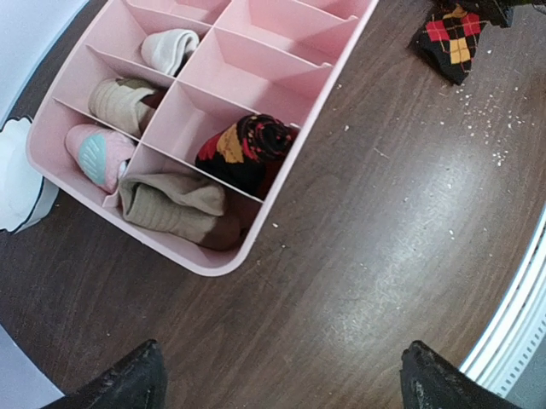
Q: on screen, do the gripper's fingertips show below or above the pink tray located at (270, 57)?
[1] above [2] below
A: 2
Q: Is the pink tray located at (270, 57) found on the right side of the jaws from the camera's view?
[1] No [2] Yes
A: 1
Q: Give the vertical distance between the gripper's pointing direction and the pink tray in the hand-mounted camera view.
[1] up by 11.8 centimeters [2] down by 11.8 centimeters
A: 1
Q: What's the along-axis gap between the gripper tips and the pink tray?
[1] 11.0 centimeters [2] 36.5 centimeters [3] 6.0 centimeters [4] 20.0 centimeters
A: 4
